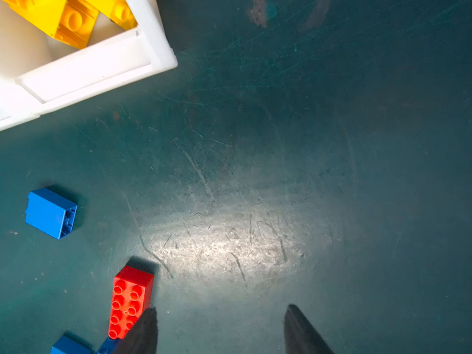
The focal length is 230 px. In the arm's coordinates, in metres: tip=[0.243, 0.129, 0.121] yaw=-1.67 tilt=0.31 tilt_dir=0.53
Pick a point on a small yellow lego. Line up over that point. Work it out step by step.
Small yellow lego: at (121, 9)
Where the gripper would land: (235, 223)
Error right in the picture: about -0.077 m
Error up in the picture: about 0.146 m
Picture right, in the arm's axes = (cos(yaw), sin(yaw)) = (cos(-1.67), sin(-1.67)) = (-0.099, -0.995)
Picture up, in the arm's axes = (-sin(yaw), cos(yaw)) = (0.995, -0.099)
Move = error right * picture right + error up * picture up = -0.077 * (-0.099, -0.995) + 0.146 * (0.995, -0.099) = (0.153, 0.062) m
Target = tip + move = (0.243, 0.129) + (0.153, 0.062) = (0.396, 0.191) m
Distance to move = sqrt(0.153^2 + 0.062^2) = 0.165 m
Lined up to begin with (within 0.02 m)? 0.165 >= 0.02, so no
